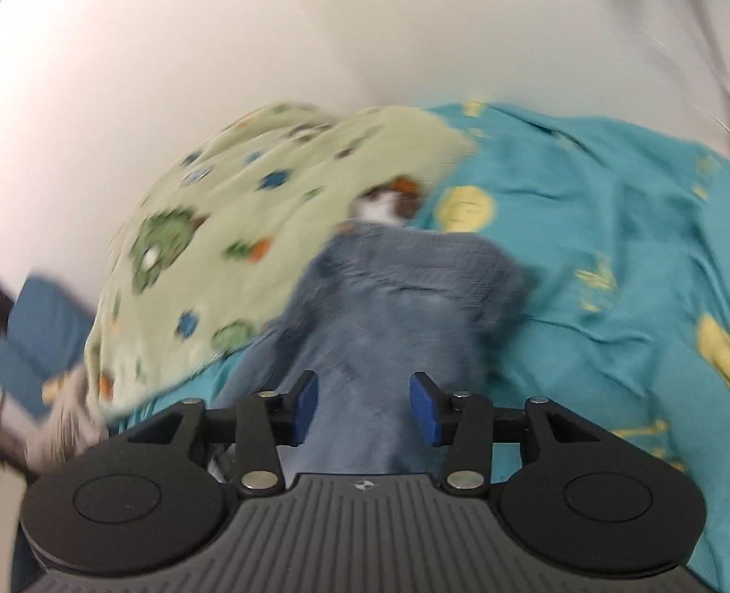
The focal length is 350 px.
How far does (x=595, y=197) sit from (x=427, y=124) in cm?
24.9

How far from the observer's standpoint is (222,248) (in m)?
0.498

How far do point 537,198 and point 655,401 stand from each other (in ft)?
0.709

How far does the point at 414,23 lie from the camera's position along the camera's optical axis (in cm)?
48.9

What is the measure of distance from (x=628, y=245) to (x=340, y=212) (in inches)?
12.15

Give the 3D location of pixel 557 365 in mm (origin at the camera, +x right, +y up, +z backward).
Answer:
(120, -44, -193)

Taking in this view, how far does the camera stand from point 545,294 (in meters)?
0.221

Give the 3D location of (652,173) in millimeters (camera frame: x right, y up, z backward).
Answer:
(233, 99, -199)

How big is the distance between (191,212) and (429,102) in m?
0.571

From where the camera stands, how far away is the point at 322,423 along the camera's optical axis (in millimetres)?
259

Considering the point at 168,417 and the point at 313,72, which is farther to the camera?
the point at 313,72

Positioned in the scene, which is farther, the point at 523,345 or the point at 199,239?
the point at 199,239

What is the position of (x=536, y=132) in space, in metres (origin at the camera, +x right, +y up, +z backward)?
(0.220, 0.210, -0.376)

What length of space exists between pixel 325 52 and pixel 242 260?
807 millimetres

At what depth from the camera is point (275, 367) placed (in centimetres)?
30.4

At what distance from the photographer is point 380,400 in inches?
8.90

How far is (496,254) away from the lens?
0.197m

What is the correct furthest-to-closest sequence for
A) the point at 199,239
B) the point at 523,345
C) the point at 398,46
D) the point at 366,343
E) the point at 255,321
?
the point at 398,46 > the point at 199,239 > the point at 255,321 > the point at 366,343 > the point at 523,345

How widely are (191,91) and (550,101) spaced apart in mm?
945

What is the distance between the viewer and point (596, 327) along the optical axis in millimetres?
187

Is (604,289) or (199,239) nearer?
(604,289)

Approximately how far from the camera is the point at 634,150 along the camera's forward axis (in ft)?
0.798

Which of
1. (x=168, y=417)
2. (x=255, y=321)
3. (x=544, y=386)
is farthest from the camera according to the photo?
(x=255, y=321)
